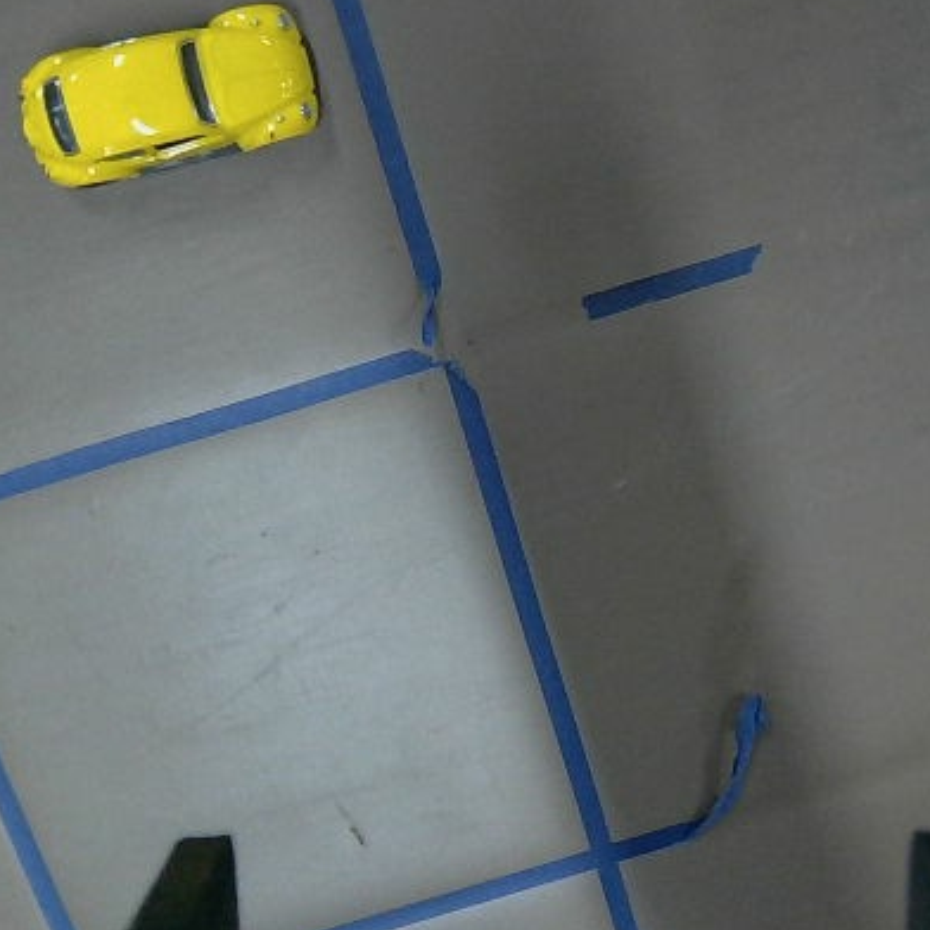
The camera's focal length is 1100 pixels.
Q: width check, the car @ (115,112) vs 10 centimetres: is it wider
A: no
